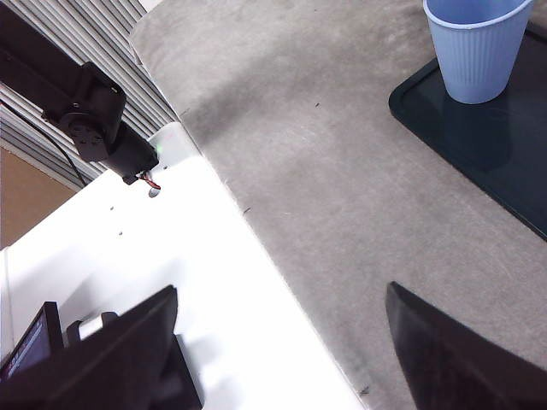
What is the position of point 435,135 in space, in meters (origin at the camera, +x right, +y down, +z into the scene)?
(0.154, -0.068, 0.383)

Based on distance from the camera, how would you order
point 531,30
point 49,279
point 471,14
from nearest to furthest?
point 471,14 < point 531,30 < point 49,279

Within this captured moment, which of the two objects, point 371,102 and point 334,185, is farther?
point 371,102

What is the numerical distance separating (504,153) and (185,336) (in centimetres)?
35.5

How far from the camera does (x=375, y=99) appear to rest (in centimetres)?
44.0

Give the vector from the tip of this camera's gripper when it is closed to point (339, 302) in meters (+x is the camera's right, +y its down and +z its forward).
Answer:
(0.053, 0.060, 0.227)

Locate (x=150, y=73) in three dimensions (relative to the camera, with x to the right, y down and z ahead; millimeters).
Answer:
(-222, -223, 664)

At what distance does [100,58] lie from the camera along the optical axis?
1.283 metres

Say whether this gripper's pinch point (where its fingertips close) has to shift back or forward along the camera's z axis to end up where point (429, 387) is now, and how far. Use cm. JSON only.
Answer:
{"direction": "back", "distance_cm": 2.9}

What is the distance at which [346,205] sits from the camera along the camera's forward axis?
0.394 meters

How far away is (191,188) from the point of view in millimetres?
496

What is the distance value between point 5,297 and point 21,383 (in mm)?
599

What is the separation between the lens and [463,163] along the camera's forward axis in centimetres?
35.8

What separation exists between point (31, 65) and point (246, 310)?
1.045 ft

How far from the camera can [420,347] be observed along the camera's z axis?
9.6 centimetres

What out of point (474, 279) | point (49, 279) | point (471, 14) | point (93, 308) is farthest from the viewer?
point (49, 279)

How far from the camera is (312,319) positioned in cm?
35.4

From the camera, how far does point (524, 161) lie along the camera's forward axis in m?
0.336

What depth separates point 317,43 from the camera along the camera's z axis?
525mm

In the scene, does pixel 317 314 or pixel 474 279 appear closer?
pixel 474 279

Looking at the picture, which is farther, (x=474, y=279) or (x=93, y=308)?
(x=93, y=308)

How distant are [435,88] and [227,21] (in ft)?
1.273

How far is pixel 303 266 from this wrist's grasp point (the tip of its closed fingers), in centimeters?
26.1

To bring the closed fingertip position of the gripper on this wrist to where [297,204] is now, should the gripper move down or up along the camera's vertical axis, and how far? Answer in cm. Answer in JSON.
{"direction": "up", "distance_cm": 2.9}

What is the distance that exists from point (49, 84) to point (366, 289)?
0.372m

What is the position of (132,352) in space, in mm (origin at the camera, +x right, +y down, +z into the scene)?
(-35, 35, 92)

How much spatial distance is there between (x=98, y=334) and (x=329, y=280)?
0.954 feet
